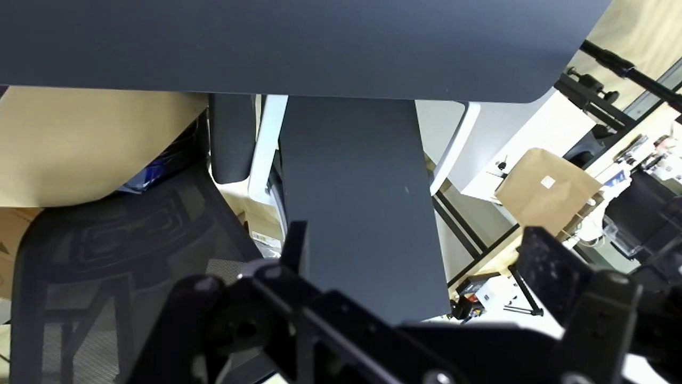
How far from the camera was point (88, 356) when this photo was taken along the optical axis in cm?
71.9

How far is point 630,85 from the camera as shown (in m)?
2.56

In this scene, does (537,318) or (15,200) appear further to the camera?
(537,318)

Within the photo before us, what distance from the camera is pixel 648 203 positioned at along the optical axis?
1.64m

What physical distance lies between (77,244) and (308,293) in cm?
92.4

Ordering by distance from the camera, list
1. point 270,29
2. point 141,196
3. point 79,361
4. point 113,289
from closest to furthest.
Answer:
point 270,29 < point 79,361 < point 113,289 < point 141,196

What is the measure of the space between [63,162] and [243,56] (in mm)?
504

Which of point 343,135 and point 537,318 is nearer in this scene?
point 343,135

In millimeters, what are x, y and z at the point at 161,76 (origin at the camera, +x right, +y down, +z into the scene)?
(-233, -151, 502)

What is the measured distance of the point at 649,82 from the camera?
0.83 metres

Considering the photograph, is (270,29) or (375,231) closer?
(270,29)

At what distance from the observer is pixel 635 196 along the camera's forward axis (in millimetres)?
1683

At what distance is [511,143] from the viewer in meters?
1.36

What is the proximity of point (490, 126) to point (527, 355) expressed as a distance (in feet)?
4.69

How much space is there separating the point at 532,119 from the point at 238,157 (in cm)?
100.3

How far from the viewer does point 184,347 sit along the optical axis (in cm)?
8.5

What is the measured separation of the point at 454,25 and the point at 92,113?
2.192ft

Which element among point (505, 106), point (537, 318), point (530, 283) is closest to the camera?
point (530, 283)

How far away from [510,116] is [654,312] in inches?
53.93

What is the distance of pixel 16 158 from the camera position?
2.367 ft

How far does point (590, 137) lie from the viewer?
2.24m

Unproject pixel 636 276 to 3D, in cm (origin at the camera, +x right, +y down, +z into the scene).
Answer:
(153.1, 43.1, 204.0)

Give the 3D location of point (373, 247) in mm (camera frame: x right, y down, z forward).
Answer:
(75, 129, 949)
